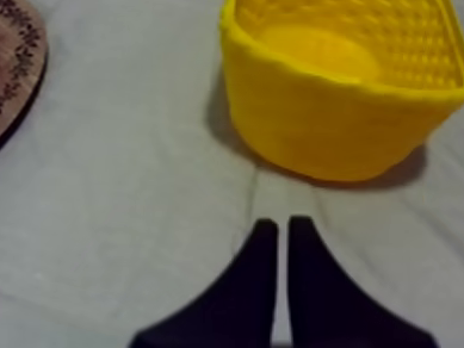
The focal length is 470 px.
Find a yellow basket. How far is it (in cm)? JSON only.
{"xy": [323, 99], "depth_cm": 27.1}
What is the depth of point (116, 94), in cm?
35.3
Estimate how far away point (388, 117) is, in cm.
28.0
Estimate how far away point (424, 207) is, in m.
0.350
